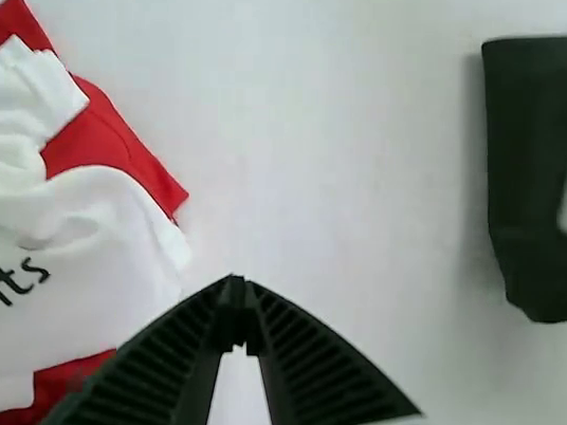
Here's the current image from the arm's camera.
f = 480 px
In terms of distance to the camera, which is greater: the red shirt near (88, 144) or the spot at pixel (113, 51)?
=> the spot at pixel (113, 51)
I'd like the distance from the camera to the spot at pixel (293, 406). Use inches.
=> 3.4 in
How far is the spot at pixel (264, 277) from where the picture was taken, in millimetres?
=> 260 mm
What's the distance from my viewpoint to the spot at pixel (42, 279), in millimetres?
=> 190 mm
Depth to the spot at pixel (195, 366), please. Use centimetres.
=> 9.5 cm
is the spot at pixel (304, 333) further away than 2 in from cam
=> yes
